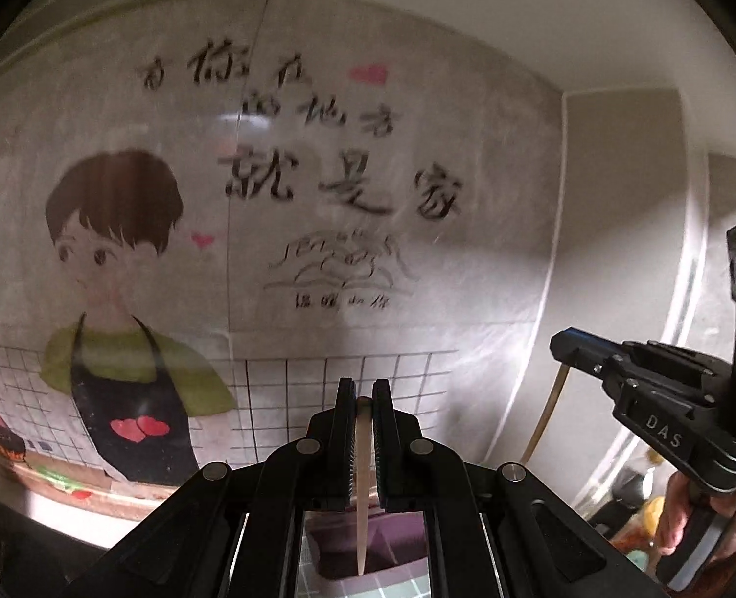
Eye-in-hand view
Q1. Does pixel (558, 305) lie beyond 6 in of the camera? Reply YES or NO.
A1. YES

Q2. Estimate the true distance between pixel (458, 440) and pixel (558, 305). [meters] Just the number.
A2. 0.254

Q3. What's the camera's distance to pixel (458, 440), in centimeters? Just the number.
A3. 42.2

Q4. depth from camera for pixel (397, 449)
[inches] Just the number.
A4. 3.2

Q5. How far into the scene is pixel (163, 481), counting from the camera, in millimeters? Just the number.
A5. 282

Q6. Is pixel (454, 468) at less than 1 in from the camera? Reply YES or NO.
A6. NO

